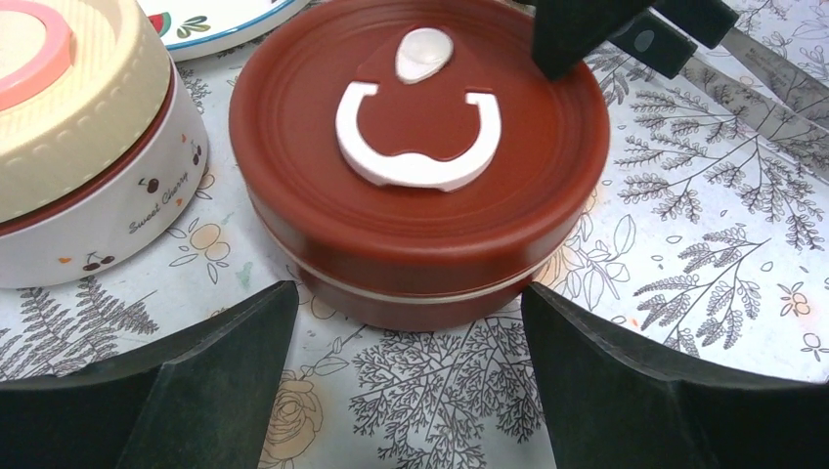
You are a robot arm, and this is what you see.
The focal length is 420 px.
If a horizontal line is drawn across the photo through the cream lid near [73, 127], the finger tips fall below it.
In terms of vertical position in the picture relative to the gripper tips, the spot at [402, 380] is further down.
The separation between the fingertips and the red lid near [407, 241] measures 0.050m.
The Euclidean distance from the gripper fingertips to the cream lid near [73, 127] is 0.114m.
